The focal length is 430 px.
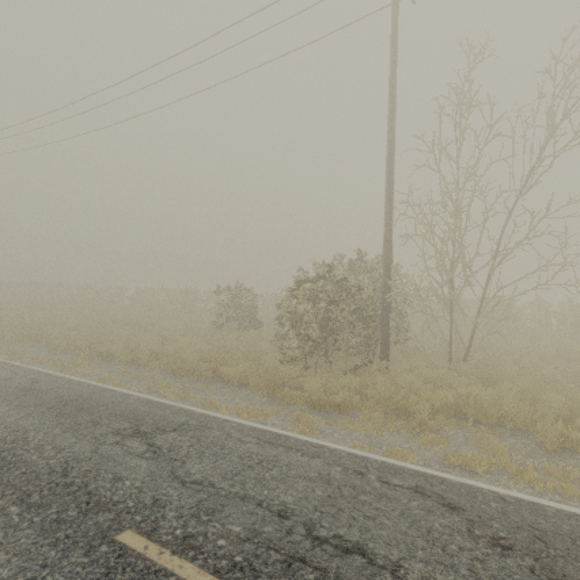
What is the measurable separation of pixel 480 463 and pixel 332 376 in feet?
16.3

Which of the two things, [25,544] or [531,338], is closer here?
[25,544]

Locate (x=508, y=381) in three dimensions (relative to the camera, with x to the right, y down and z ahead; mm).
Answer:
(5764, 2419, 11661)

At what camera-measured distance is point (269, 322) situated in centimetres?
2097

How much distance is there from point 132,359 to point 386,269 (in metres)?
8.59

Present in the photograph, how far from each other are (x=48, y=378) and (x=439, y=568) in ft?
34.7

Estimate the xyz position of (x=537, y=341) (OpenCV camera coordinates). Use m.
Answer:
(9.20, 1.95, 16.48)

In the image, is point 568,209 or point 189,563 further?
point 568,209

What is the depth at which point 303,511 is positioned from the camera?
17.1ft

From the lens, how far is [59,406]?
8.93 metres

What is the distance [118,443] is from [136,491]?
5.62ft

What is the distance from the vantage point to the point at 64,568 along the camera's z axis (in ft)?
13.6

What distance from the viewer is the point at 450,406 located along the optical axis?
9307 millimetres

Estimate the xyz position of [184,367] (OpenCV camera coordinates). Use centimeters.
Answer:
(-307, 225, 1249)

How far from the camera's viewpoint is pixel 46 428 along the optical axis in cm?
768

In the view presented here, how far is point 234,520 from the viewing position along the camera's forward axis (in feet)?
16.3

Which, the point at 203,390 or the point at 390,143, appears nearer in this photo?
the point at 203,390

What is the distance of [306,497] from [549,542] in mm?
2693

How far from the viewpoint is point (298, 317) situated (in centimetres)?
1207

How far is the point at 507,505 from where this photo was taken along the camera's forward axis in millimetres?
5543

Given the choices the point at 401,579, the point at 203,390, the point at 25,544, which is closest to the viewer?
the point at 401,579

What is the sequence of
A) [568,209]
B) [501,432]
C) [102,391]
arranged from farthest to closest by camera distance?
1. [568,209]
2. [102,391]
3. [501,432]
